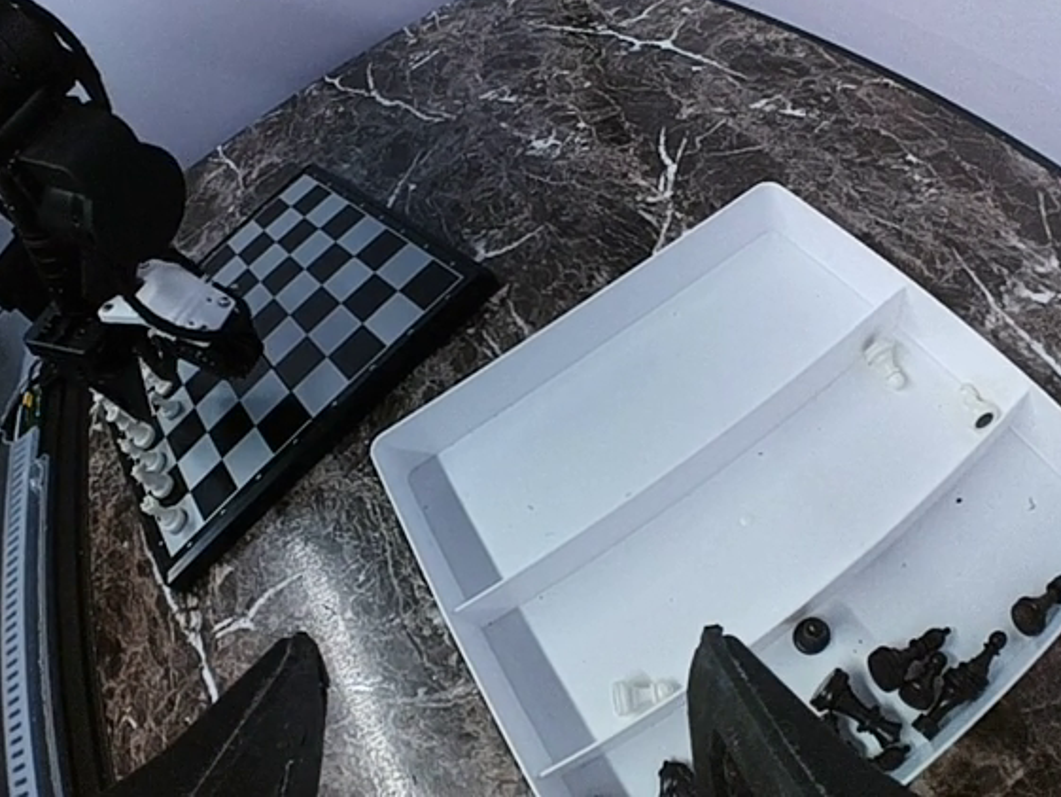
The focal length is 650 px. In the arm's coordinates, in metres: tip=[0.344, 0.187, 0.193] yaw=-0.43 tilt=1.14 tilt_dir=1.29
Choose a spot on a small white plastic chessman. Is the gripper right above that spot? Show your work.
Small white plastic chessman: at (638, 691)
Going straight down, the gripper lands at: (645, 734)
Offset right in the image ~ -0.002 m
Offset up in the image ~ 0.020 m
Image right, in the arm's axes = (cos(yaw), sin(yaw)) = (cos(-0.43), sin(-0.43)) = (0.909, -0.417)
Image up, in the arm's axes = (-sin(yaw), cos(yaw)) = (0.417, 0.909)
Move = offset right * image right + offset up * image up = -0.002 * (0.909, -0.417) + 0.020 * (0.417, 0.909) = (0.007, 0.019) m
New position = tip + move = (0.344, 0.187) + (0.007, 0.019) = (0.351, 0.206) m
Length of the move = sqrt(0.007**2 + 0.019**2) = 0.02025 m
Lined up (within 0.02 m)? 0.02025 >= 0.02, so no
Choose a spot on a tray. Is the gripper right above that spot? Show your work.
Tray: at (696, 455)
Going straight down, the gripper lands at: (645, 734)
Offset right in the image ~ 0.036 m
Offset up in the image ~ 0.118 m
Image right, in the arm's axes = (cos(yaw), sin(yaw)) = (cos(-0.43), sin(-0.43)) = (0.909, -0.417)
Image up, in the arm's axes = (-sin(yaw), cos(yaw)) = (0.417, 0.909)
Move = offset right * image right + offset up * image up = 0.036 * (0.909, -0.417) + 0.118 * (0.417, 0.909) = (0.082, 0.092) m
New position = tip + move = (0.344, 0.187) + (0.082, 0.092) = (0.426, 0.279) m
Length of the move = sqrt(0.082**2 + 0.092**2) = 0.123 m
Lined up (within 0.02 m)? 0.123 >= 0.02, so no
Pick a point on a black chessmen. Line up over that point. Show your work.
Black chessmen: at (965, 682)
Going straight down, the gripper lands at: (645, 734)
Offset right in the image ~ 0.130 m
Offset up in the image ~ -0.005 m (as if seen from straight overhead; perspective puts the point's pixel above the landing spot)
Image right, in the arm's axes = (cos(yaw), sin(yaw)) = (cos(-0.43), sin(-0.43)) = (0.909, -0.417)
Image up, in the arm's axes = (-sin(yaw), cos(yaw)) = (0.417, 0.909)
Move = offset right * image right + offset up * image up = 0.130 * (0.909, -0.417) + (-0.005) * (0.417, 0.909) = (0.116, -0.059) m
New position = tip + move = (0.344, 0.187) + (0.116, -0.059) = (0.460, 0.128) m
Length of the move = sqrt(0.116**2 + (-0.059)**2) = 0.130 m
Lined up to begin with (within 0.02 m)? 0.130 >= 0.02, so no
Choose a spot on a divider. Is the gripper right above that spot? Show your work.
Divider: at (594, 540)
Going straight down, the gripper lands at: (645, 734)
Offset right in the image ~ -0.015 m
Offset up in the image ~ 0.089 m
Image right, in the arm's axes = (cos(yaw), sin(yaw)) = (cos(-0.43), sin(-0.43)) = (0.909, -0.417)
Image up, in the arm's axes = (-sin(yaw), cos(yaw)) = (0.417, 0.909)
Move = offset right * image right + offset up * image up = -0.015 * (0.909, -0.417) + 0.089 * (0.417, 0.909) = (0.023, 0.087) m
New position = tip + move = (0.344, 0.187) + (0.023, 0.087) = (0.367, 0.274) m
Length of the move = sqrt(0.023**2 + 0.087**2) = 0.090 m
Lined up (within 0.02 m)? 0.090 >= 0.02, so no
